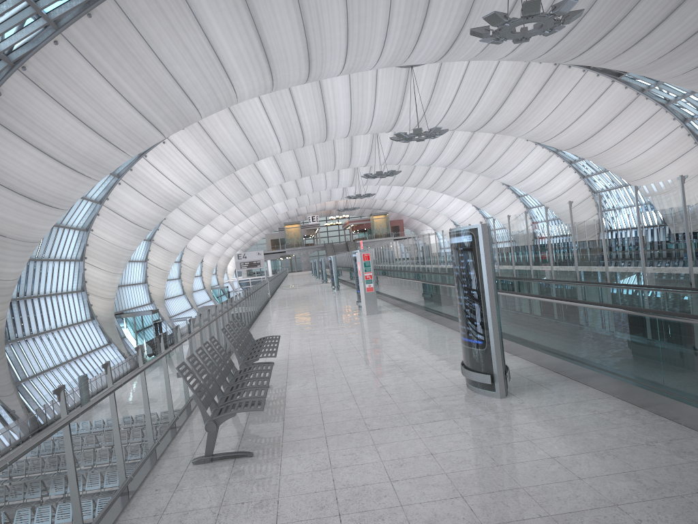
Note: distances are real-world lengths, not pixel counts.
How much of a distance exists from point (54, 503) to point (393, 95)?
43032mm

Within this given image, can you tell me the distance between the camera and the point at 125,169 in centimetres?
4136

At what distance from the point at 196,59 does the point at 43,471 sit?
25115 mm

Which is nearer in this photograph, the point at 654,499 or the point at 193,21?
the point at 654,499

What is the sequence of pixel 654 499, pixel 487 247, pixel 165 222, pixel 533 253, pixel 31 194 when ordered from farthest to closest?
pixel 165 222 > pixel 31 194 > pixel 533 253 > pixel 487 247 > pixel 654 499

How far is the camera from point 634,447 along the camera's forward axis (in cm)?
460

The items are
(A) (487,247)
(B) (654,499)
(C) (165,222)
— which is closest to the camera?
(B) (654,499)

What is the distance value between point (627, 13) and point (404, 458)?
30.0 metres

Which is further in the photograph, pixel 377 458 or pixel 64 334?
pixel 64 334

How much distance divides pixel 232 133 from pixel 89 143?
16922mm

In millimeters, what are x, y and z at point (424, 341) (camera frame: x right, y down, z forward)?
(1383, 1458, 11101)

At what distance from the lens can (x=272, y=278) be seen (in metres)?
38.6

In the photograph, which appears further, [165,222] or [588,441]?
[165,222]

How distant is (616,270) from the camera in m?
8.84

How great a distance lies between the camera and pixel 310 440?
573cm

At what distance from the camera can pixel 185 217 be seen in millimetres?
62598

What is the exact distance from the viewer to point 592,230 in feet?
30.9

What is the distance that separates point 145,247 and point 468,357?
2292 inches

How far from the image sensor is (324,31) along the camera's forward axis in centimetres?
2715

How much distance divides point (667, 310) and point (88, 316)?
44430 mm

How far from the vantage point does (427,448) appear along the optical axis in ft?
16.8

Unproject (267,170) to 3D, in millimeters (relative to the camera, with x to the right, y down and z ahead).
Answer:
(-8462, -9453, 62793)

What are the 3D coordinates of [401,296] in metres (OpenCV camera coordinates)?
(1.62, 1.05, 18.51)
